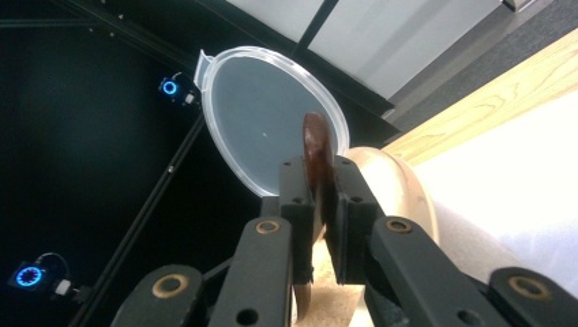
[request] Compute the depth of pixel [87, 258] in camera coordinates. Give it in centimetres. Answer in a sentence.
[reply] As far as I can tell, pixel [87, 258] is 100.4 cm from the camera.
[request] Work out whether pixel [248, 57] or pixel [104, 259] is the more distant one. Answer in a sentence.
[reply] Ranking pixel [248, 57] and pixel [104, 259] by depth, the farther comes out as pixel [104, 259].
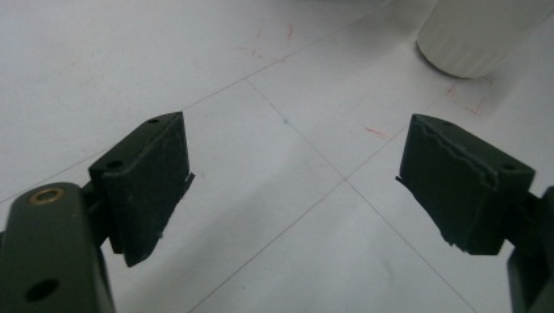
[request] Compute the depth of pixel [211, 187] in camera coordinates. Give it in centimetres. Answer in a sentence.
[reply] As far as I can tell, pixel [211, 187] is 14.9 cm from the camera.
[request] Work out whether pixel [421, 145] or pixel [537, 247] is the more distant one. Answer in a sentence.
[reply] Ranking pixel [421, 145] and pixel [537, 247] by depth, the farther comes out as pixel [421, 145].
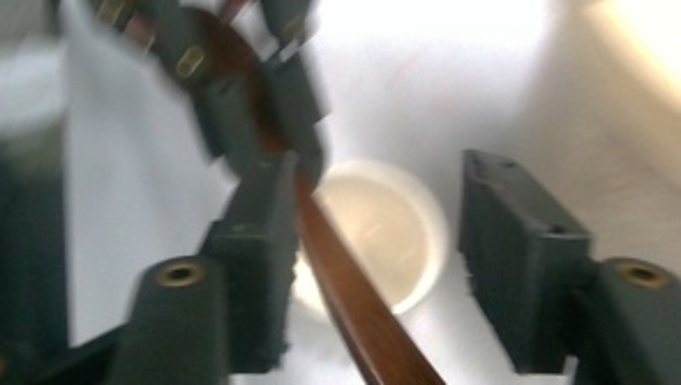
[request] Compute the depth of pixel [178, 17] in camera coordinates. Give it in centimetres. Answer in a sentence.
[reply] As far as I can tell, pixel [178, 17] is 12.5 cm from the camera.
[request] Work out whether pixel [543, 346] or pixel [160, 17] is the more distant one. Answer in a sentence.
[reply] Ranking pixel [543, 346] and pixel [160, 17] by depth, the farther comes out as pixel [160, 17].
